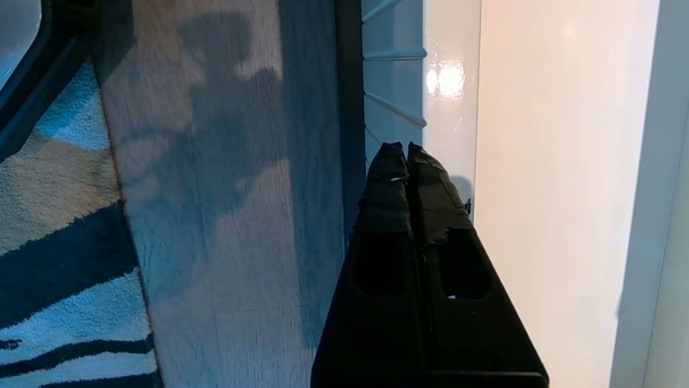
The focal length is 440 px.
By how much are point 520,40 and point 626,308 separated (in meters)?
0.214

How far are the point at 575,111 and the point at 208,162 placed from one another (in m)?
0.426

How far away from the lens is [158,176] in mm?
546

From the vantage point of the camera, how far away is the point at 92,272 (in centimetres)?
56.5

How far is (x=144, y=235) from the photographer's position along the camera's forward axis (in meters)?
0.563

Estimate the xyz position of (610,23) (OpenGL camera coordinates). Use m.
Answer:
(0.153, 0.098, -0.240)

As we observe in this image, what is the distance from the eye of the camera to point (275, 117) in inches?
21.31

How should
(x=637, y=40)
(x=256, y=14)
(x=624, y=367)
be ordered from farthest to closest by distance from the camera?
(x=256, y=14) → (x=624, y=367) → (x=637, y=40)

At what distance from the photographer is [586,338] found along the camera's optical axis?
1.032ft

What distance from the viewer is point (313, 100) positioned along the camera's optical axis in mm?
541

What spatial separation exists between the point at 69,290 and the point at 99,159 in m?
0.176

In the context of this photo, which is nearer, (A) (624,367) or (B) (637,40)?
(B) (637,40)

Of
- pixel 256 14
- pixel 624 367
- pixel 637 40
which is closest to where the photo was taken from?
pixel 637 40

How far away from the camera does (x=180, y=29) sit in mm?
502

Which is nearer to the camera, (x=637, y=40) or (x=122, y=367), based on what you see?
(x=637, y=40)

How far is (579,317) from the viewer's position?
12.15 inches

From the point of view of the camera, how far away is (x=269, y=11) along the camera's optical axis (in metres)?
0.505

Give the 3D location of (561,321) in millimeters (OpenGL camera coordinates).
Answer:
(157, -92, -309)

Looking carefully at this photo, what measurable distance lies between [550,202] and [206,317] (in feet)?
1.592

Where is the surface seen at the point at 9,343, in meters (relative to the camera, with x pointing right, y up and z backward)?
(-0.429, -0.191, -0.580)

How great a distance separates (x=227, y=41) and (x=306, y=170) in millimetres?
181

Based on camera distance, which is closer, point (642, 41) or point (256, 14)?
point (642, 41)

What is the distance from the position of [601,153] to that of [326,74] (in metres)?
0.349
